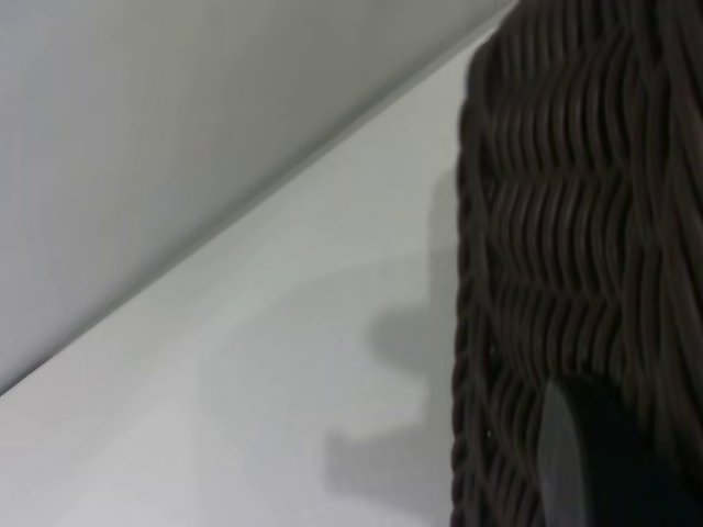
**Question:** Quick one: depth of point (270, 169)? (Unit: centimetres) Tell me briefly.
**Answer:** About 39.8 cm.

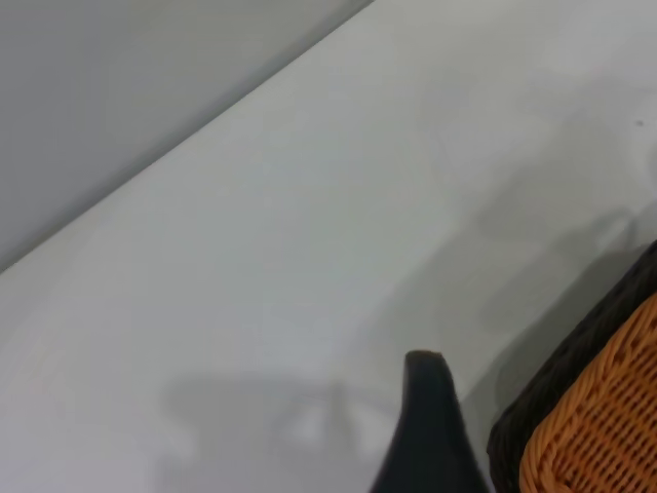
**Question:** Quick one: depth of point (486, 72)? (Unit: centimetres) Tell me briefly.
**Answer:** About 53.7 cm.

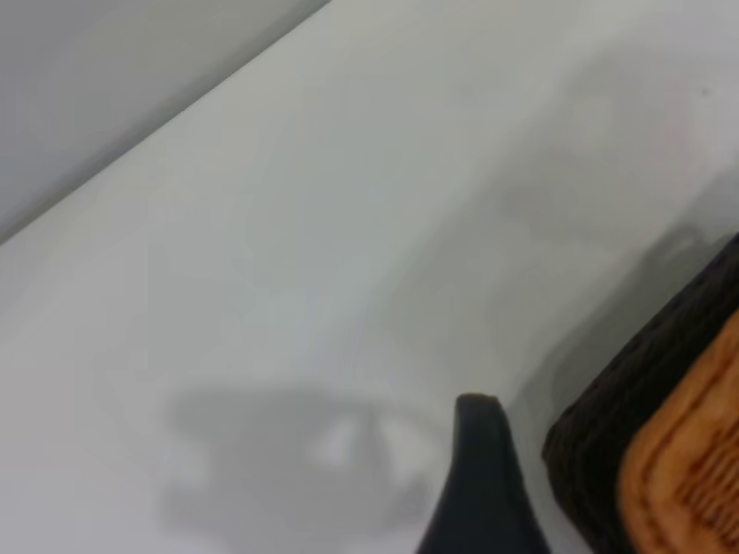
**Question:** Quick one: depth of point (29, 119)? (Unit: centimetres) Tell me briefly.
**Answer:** About 46.3 cm.

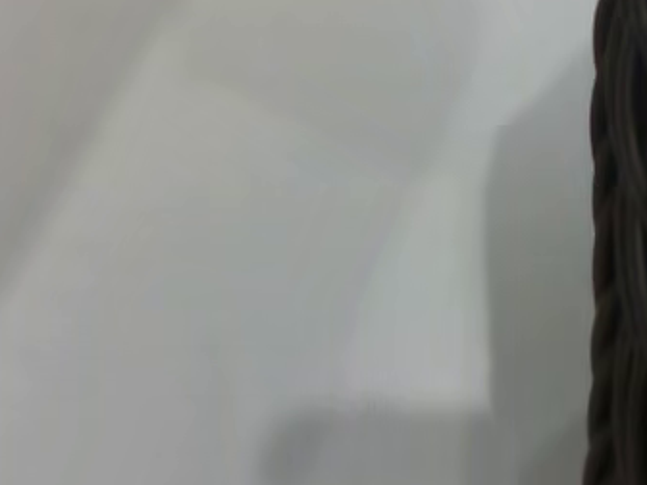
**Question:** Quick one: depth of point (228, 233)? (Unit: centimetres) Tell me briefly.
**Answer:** About 30.8 cm.

